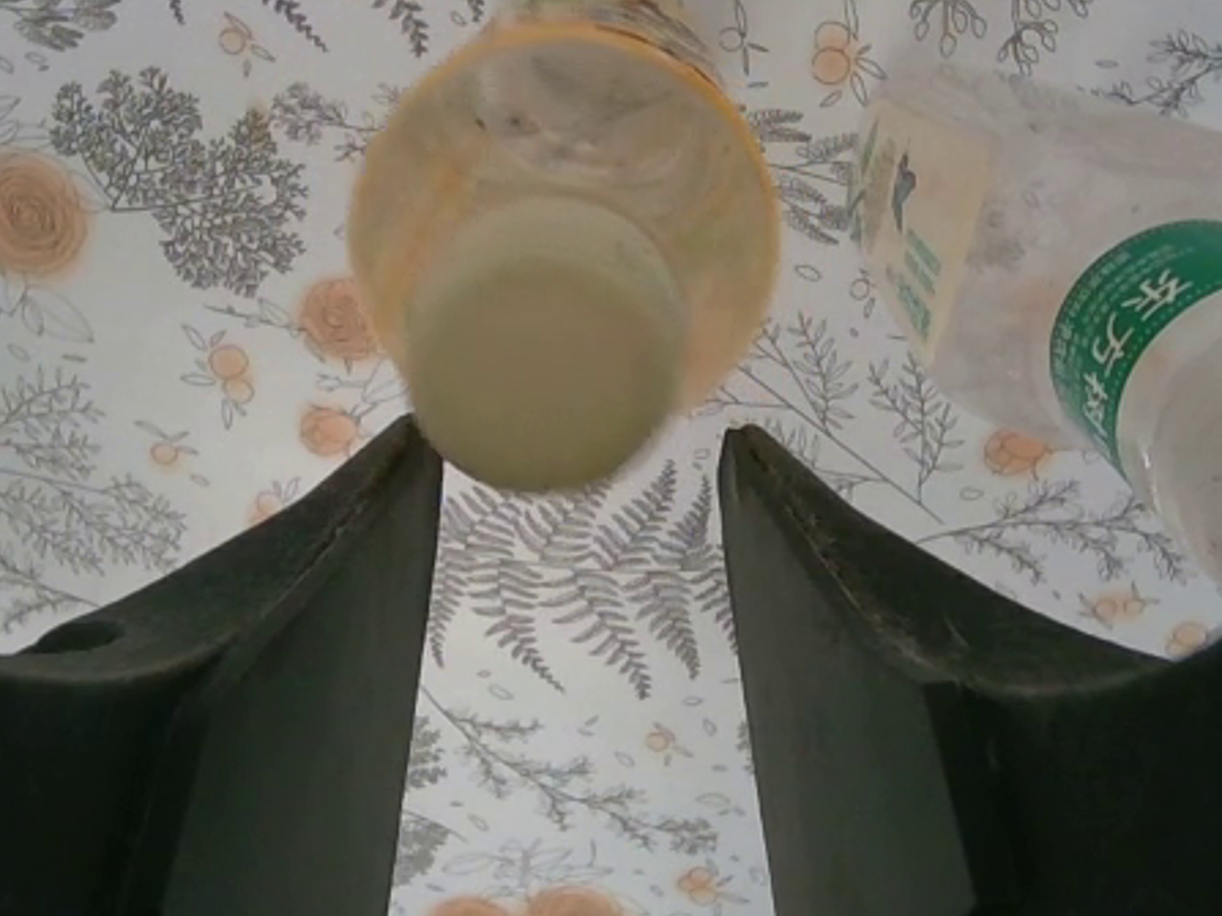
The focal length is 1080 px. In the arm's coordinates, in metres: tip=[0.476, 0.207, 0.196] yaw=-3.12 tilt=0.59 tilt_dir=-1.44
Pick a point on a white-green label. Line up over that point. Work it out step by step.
White-green label: pixel (1133, 348)
Going straight down, the gripper lands at: (634, 199)
Error right in the picture ≈ 0.077 m
Error up in the picture ≈ 0.011 m (as if seen from straight overhead; perspective puts the point's pixel below the landing spot)
Picture right, in the arm's axes = (cos(yaw), sin(yaw)) = (cos(-3.12), sin(-3.12)) = (-1.000, -0.022)
Picture up, in the arm's axes = (-sin(yaw), cos(yaw)) = (0.022, -1.000)
Move = error right × picture right + error up × picture up = 0.077 × (-1.000, -0.022) + 0.011 × (0.022, -1.000) = (-0.077, -0.013) m
Goal = tip + move = (0.476, 0.207) + (-0.077, -0.013) = (0.399, 0.194) m
Length of the move = √((-0.077)² + (-0.013)²) = 0.078 m
Lined up before the move (within 0.02 m)? 0.078 ≥ 0.02, so no
